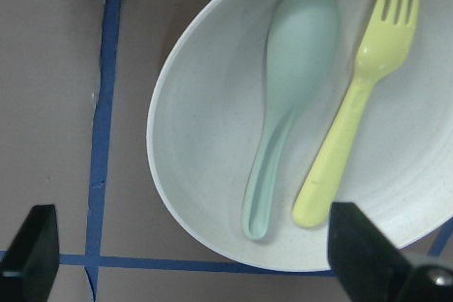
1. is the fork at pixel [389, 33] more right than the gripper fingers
yes
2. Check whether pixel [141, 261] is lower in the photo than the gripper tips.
Yes.
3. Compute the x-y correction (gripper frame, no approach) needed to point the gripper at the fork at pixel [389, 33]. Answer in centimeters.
It's 9.9 centimeters to the right and 5.8 centimeters up in the gripper's frame.
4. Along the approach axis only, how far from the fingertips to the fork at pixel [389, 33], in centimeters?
7.8 centimeters forward.
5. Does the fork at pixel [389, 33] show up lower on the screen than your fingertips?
No.
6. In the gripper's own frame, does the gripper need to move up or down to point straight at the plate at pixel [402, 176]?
The gripper should go down.
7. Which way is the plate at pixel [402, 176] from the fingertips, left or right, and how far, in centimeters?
It comes to 13.4 centimeters to the right.
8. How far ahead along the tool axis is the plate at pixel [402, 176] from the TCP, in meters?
Roughly 0.116 meters ahead of the tips.
